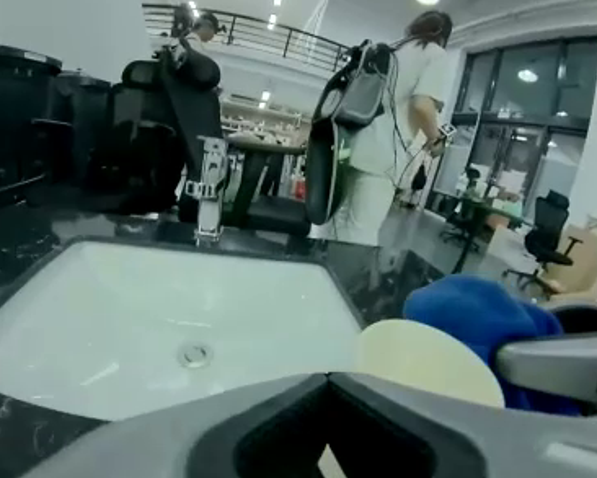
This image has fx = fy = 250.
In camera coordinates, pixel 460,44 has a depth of 4.277 metres.
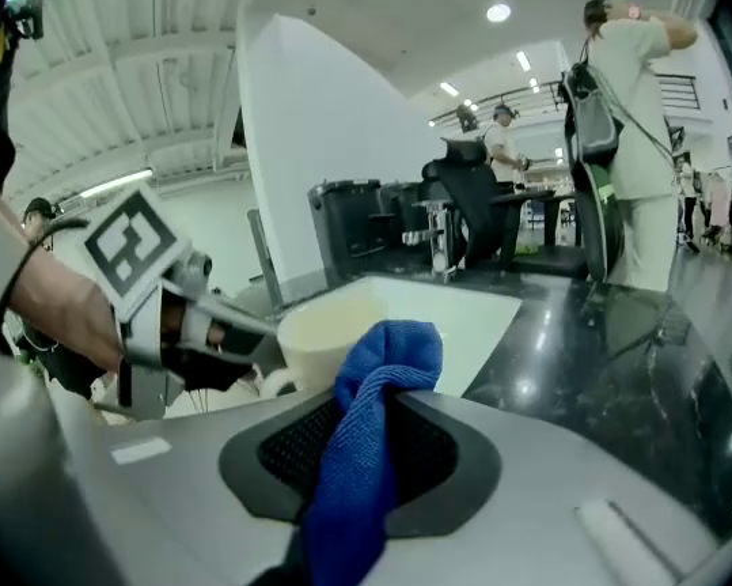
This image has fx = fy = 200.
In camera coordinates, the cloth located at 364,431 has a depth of 0.082 metres.
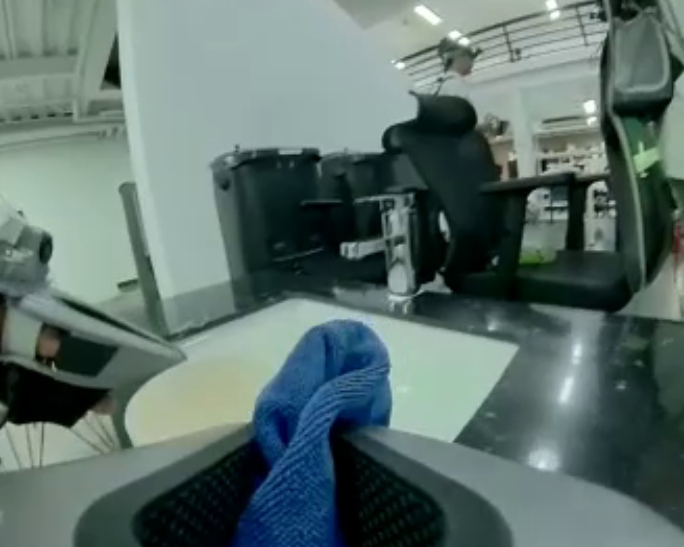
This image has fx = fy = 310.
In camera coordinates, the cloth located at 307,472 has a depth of 0.083 metres.
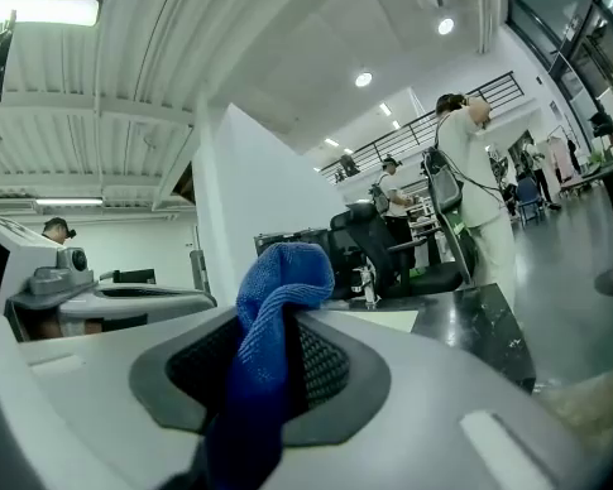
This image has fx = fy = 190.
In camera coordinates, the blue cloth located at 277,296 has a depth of 0.091 metres.
